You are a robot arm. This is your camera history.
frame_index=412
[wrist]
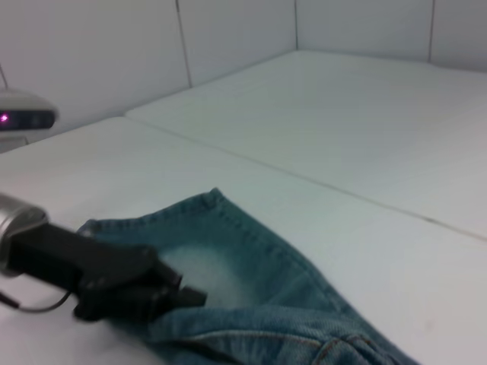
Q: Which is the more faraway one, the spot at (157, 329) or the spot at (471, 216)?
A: The spot at (471, 216).
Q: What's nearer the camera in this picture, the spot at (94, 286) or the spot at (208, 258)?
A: The spot at (94, 286).
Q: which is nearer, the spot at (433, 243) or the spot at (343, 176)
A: The spot at (433, 243).
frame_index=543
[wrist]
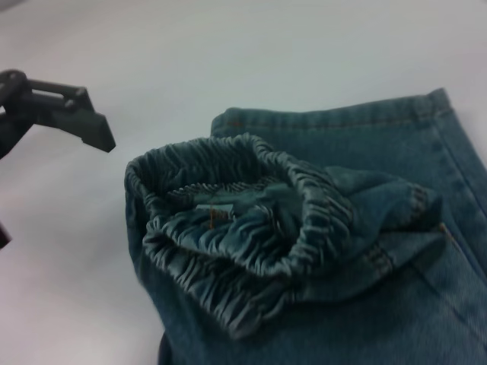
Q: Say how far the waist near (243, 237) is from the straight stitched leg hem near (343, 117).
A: 18.0 cm.
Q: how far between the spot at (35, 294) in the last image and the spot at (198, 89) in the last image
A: 22.7 cm.
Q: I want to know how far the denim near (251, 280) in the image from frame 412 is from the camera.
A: 46.6 cm.
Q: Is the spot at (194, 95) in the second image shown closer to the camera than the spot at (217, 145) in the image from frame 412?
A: Yes.
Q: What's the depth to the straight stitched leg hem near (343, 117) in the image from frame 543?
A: 37.6 cm.
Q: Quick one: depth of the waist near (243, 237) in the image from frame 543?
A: 23.7 cm.
